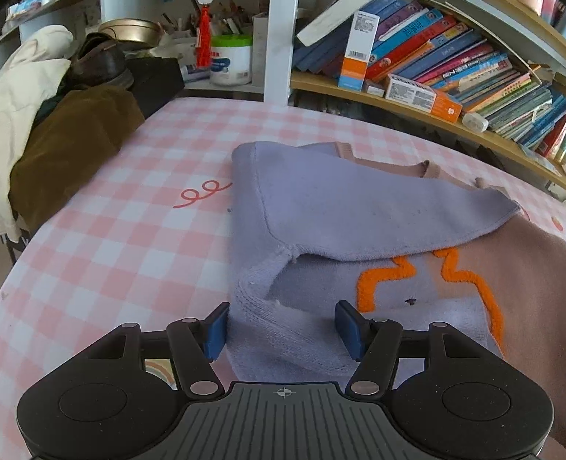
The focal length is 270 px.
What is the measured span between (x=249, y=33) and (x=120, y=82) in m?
0.289

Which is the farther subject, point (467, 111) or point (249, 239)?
point (467, 111)

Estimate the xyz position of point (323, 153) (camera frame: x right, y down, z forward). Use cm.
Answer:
(4.0, -7.7, 26.6)

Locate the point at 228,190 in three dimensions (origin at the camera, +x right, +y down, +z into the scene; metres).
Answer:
(-0.055, -0.040, 0.269)

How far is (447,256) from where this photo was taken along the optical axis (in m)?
0.216

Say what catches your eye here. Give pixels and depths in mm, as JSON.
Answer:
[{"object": "checked table", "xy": [119, 252], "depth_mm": 206}, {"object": "sweater", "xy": [376, 215], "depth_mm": 226}]

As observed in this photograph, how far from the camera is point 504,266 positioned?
20.7 centimetres

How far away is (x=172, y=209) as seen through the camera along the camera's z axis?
0.803 ft

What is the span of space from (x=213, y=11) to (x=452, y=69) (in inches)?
20.66

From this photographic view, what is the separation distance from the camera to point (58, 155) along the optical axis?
22.6cm

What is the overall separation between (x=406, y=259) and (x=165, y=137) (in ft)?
1.066

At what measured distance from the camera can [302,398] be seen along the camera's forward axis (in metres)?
0.057

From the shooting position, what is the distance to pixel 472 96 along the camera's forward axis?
0.403 meters

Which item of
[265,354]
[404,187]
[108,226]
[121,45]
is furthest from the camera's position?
[121,45]

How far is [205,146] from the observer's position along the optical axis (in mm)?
322

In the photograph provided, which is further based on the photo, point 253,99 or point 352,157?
point 253,99

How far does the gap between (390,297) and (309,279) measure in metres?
0.060

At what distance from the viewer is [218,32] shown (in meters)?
0.468
